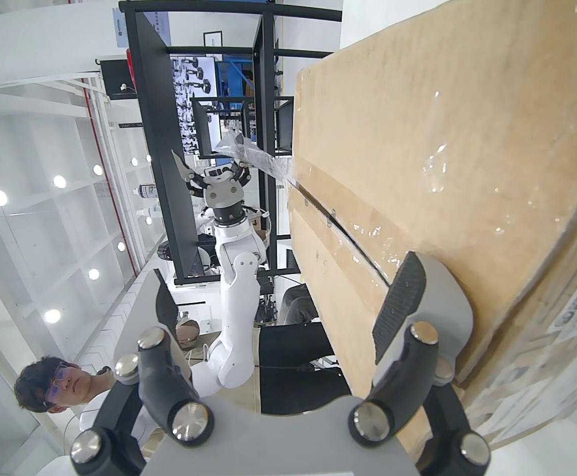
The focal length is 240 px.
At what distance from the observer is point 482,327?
0.08 metres

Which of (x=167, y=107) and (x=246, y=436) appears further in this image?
(x=167, y=107)

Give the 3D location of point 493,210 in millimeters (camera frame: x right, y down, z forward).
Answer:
(63, -8, 72)

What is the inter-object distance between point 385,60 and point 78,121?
5.96 m

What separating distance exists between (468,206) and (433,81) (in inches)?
1.97

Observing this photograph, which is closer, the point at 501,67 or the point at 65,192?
the point at 501,67

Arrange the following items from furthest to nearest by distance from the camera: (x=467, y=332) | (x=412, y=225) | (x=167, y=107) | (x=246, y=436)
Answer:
1. (x=167, y=107)
2. (x=412, y=225)
3. (x=467, y=332)
4. (x=246, y=436)

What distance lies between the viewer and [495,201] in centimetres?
7.1

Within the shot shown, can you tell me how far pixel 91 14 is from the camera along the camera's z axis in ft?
8.00

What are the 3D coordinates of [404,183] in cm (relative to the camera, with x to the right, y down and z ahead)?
(5.4, -2.4, 11.2)

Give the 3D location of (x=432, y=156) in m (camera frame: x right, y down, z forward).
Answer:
(0.056, -0.032, 0.094)

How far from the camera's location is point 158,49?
0.72 m

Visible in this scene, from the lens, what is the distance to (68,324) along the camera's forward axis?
12.393 ft

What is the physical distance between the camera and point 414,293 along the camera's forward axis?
83 millimetres

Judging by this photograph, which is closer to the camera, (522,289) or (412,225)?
(522,289)

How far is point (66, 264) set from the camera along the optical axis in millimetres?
3896

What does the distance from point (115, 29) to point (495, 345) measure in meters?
3.94

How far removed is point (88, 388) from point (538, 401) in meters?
1.32

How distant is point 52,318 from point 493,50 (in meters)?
5.20

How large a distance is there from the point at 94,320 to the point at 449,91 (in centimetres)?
561.7

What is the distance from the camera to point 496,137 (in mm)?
68

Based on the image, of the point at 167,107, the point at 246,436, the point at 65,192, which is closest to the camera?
the point at 246,436

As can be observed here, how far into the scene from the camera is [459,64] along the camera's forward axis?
0.252ft
